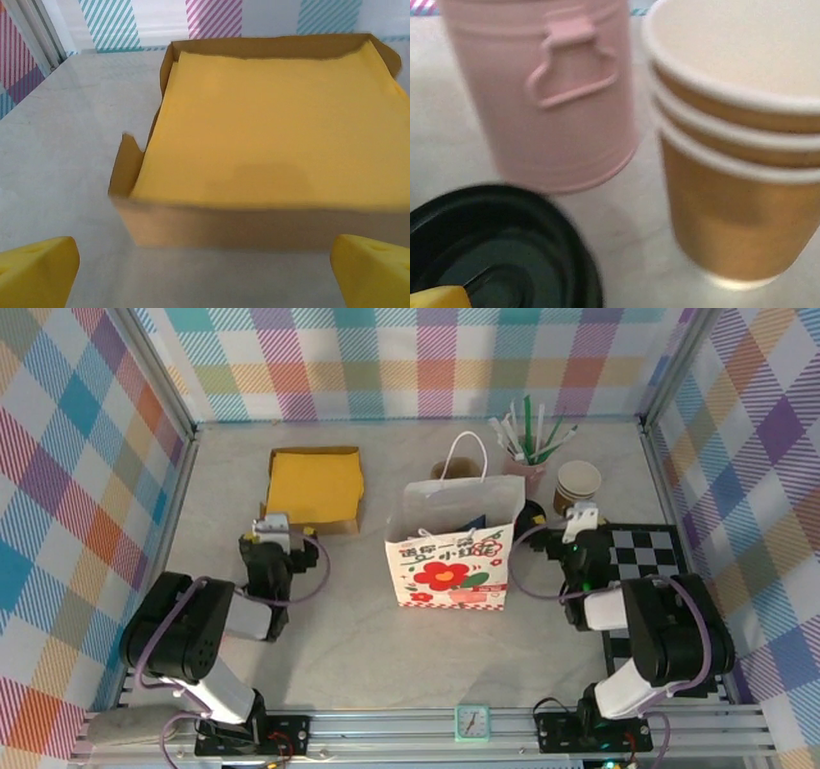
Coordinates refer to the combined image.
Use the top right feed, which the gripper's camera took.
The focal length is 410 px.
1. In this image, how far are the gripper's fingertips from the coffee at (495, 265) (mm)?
approx 103 mm
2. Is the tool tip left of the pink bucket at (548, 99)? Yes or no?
no
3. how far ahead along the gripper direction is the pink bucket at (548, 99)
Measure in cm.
Roughly 11.0 cm ahead of the tips.
